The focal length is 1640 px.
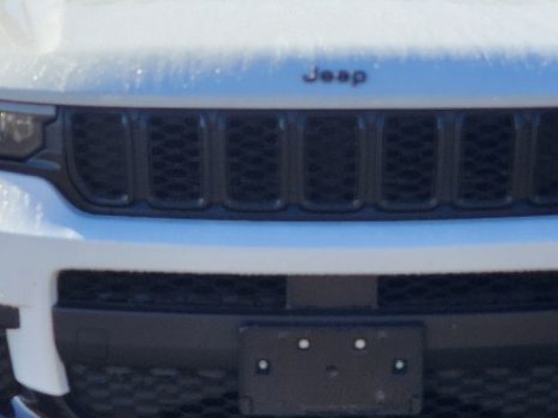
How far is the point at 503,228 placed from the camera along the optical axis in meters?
3.00

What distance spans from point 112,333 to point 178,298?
0.14 meters

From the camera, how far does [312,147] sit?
3.05 m

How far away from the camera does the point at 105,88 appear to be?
3.06 metres

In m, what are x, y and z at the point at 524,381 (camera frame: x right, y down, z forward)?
(0.46, 0.32, 3.07)

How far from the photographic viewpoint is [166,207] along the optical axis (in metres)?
3.06

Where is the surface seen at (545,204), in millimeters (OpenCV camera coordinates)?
(497, -9, 3059)

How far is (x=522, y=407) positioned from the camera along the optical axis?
3085 mm

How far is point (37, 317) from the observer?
3.03 meters

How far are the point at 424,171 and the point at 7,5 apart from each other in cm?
105

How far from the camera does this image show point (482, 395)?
307 cm

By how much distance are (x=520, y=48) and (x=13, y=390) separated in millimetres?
1157

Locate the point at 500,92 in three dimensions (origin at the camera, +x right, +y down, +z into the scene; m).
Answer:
(0.41, -0.22, 3.04)

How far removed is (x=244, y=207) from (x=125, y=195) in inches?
8.8

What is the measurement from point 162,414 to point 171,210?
384mm

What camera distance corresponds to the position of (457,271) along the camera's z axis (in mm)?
2970

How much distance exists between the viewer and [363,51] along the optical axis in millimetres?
3103

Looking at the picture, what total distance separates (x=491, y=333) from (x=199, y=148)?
2.08 ft
